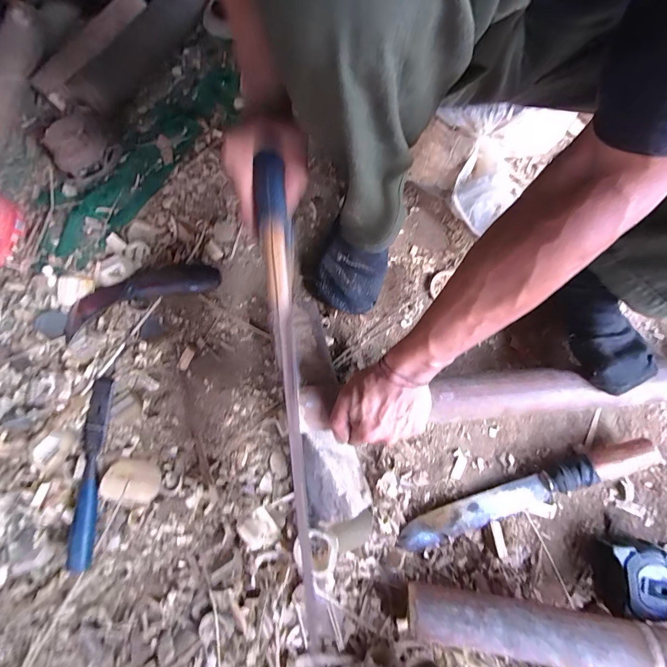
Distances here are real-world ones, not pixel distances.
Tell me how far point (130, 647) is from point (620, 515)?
63.3 cm

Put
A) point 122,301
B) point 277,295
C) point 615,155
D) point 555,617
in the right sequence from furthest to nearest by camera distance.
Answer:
1. point 122,301
2. point 555,617
3. point 277,295
4. point 615,155

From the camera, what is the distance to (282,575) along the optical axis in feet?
1.43

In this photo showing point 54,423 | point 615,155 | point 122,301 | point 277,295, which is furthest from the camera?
point 122,301

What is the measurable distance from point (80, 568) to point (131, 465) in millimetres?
122

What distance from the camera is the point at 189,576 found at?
43.7cm

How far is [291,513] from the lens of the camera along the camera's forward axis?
446mm

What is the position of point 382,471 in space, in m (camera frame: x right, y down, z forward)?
(0.065, 0.184, 0.466)

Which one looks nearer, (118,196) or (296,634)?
(296,634)

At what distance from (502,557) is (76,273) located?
26.90 inches

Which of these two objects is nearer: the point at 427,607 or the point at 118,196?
the point at 427,607

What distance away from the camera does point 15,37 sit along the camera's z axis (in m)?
0.52

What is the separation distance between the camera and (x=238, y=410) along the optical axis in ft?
1.59

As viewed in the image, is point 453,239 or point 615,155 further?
point 453,239

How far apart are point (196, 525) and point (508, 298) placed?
0.45 meters

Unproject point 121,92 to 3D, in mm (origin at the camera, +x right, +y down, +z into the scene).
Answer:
(-343, -390, 569)

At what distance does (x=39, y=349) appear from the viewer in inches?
18.82

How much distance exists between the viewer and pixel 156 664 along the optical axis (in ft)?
1.36

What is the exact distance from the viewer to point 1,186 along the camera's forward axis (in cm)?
53.9

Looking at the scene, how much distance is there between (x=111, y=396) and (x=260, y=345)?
0.20m

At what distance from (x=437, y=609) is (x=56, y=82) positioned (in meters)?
0.89

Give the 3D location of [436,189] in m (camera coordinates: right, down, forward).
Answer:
(0.160, -0.224, 0.547)

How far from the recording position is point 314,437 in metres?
0.43
